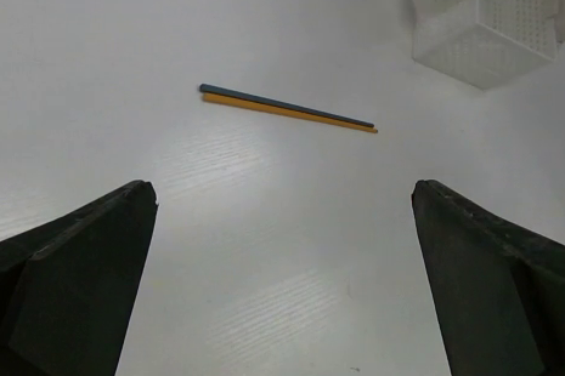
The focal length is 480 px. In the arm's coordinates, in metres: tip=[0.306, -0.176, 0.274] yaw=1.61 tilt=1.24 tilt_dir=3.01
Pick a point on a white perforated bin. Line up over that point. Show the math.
White perforated bin: pixel (486, 38)
Going straight down, the gripper lands at: (147, 248)
Error right in the picture ~ 0.305 m
Error up in the picture ~ 0.216 m
Picture right, in the arm's axes = (cos(yaw), sin(yaw)) = (cos(1.61), sin(1.61)) = (-0.039, 0.999)
Picture up, in the arm's axes = (-sin(yaw), cos(yaw)) = (-0.999, -0.039)
Move = error right * picture right + error up * picture up = 0.305 * (-0.039, 0.999) + 0.216 * (-0.999, -0.039) = (-0.228, 0.296) m
New position = tip + move = (0.306, -0.176) + (-0.228, 0.296) = (0.078, 0.120) m
Length of the move = sqrt((-0.228)**2 + 0.296**2) = 0.374 m
Lined up before the move (within 0.02 m)? 0.374 >= 0.02, so no
